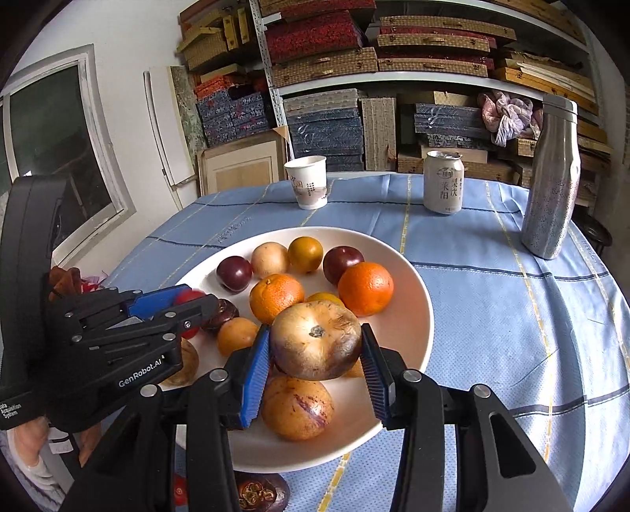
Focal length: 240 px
Between the point at column 304, row 83 and the point at column 153, row 390, the one that lies farther from the camera is the point at column 304, row 83.
distance from the point at column 143, row 108 to the point at column 506, row 308 is roughly 170 cm
Measured from the camera, the point at column 308, row 208 is 42 cm away.
Of the pair the point at column 437, row 255 and the point at column 506, row 308, the one farther out is the point at column 437, row 255.
